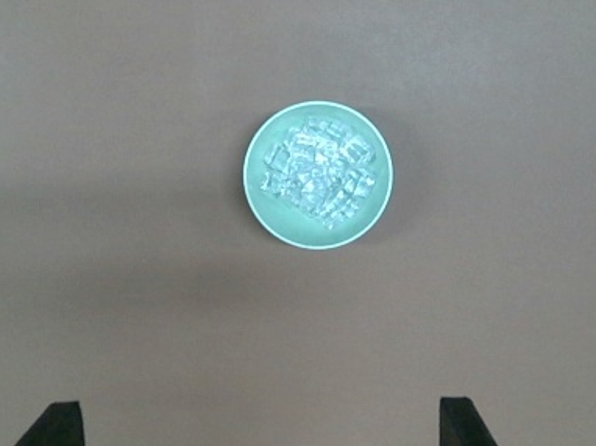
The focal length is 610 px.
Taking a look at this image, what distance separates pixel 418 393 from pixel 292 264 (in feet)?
0.623

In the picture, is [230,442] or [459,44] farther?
[230,442]

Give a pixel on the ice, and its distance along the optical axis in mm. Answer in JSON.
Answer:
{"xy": [320, 173], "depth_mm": 568}

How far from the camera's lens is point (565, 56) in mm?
564

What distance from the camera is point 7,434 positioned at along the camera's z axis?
2.162 ft

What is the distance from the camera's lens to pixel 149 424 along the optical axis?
0.652 metres

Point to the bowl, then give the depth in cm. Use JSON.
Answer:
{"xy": [258, 197], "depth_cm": 56.8}

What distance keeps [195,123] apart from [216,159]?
4.0 cm

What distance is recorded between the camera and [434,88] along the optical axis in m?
0.573

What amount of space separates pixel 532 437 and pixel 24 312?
1.792ft

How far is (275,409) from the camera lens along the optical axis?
0.644 metres

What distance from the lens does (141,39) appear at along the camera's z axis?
0.573 meters

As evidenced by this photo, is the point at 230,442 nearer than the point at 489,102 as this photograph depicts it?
No

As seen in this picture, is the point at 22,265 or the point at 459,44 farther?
the point at 22,265

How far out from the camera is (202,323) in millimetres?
627

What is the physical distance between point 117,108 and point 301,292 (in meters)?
0.258

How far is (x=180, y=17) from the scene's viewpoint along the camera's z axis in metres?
0.568

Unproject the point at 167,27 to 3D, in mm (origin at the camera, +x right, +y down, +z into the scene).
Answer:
(-125, -188, 570)

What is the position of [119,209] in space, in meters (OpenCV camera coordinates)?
(-0.179, -0.014, 0.607)
